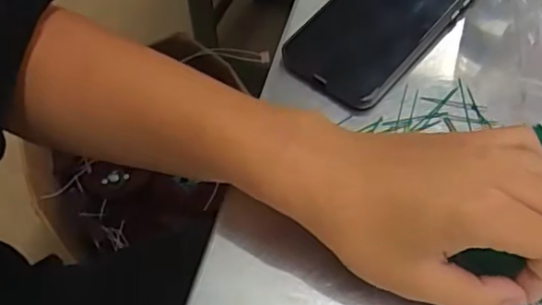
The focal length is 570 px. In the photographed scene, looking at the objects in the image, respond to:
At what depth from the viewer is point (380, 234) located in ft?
0.863

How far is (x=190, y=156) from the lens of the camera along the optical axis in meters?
0.328

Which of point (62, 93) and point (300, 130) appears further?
point (62, 93)

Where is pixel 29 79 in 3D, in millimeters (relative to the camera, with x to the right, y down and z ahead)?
(-144, -44, 359)

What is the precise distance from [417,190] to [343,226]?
0.040 m

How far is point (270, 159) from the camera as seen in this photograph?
28.8 cm

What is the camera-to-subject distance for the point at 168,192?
2.775ft

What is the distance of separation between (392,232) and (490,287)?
0.068 m

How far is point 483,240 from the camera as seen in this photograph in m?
0.253

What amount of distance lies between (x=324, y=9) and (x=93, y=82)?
0.553ft

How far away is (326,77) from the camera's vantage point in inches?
14.94

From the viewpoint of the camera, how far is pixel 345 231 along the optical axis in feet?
0.895

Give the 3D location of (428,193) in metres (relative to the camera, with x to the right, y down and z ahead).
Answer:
(0.071, 0.018, 0.254)

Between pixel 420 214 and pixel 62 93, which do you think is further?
pixel 62 93

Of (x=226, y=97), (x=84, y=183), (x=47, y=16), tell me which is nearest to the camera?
(x=226, y=97)

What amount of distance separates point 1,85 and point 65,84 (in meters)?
0.041

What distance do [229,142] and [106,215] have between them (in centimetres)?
62.1

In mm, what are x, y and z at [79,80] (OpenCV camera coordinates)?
(-113, -43, 353)

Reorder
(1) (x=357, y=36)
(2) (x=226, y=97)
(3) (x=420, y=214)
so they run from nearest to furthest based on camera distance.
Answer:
(3) (x=420, y=214), (2) (x=226, y=97), (1) (x=357, y=36)

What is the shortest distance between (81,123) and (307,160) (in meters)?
0.156

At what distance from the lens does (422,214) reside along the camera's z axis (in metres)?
0.254

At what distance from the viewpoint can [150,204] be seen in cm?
85.4

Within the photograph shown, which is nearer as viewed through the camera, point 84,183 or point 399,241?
point 399,241
